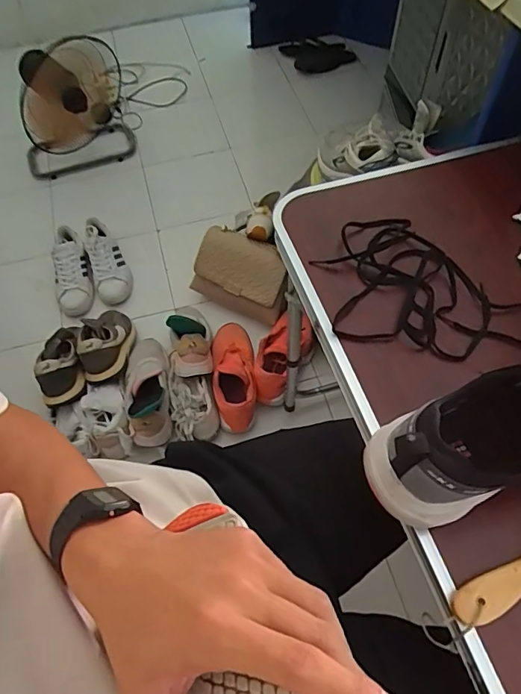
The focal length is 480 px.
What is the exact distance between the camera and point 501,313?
20.87 inches

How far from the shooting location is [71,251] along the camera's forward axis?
1232 mm

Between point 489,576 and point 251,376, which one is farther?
point 251,376

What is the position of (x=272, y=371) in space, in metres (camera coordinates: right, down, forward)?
(0.025, 0.054, 1.049)

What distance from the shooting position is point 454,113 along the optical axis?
936 millimetres

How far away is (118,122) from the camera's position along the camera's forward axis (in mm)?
1575

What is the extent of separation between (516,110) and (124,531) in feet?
2.26

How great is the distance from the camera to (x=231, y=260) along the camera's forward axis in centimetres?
115.4

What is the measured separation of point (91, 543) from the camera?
0.914 feet

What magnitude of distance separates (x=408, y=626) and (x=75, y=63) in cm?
162.3

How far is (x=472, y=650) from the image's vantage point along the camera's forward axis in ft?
1.21

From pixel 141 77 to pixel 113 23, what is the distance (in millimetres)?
318

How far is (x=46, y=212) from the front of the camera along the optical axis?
4.638ft

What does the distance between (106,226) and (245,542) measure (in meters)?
1.20

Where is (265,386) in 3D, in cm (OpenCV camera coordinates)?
(1.1, 8.6, 106.2)

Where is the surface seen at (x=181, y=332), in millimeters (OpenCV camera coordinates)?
(-171, -31, 1038)

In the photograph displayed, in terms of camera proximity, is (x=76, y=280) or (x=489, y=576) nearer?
(x=489, y=576)

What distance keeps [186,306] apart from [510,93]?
2.778 feet

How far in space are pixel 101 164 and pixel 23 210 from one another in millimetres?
270

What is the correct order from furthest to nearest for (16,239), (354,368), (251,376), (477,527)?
(16,239), (251,376), (354,368), (477,527)

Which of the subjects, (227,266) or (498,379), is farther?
(227,266)

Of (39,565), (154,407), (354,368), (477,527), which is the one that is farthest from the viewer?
(154,407)

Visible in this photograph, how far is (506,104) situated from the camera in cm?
65.2
